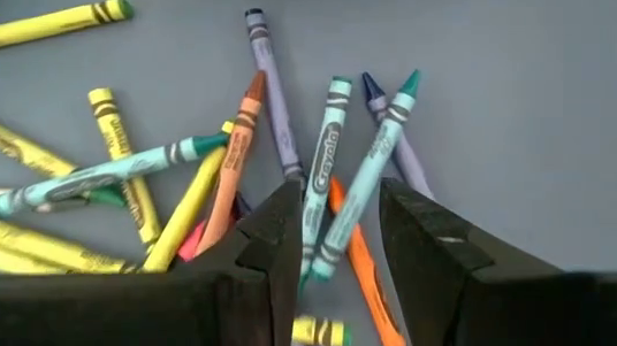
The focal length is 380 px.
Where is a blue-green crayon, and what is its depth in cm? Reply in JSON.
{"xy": [401, 106], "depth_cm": 15.4}
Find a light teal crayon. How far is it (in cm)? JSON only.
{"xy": [340, 90], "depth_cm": 15.8}
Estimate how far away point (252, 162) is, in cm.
15.8
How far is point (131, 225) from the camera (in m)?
0.155
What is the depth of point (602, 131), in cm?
16.4
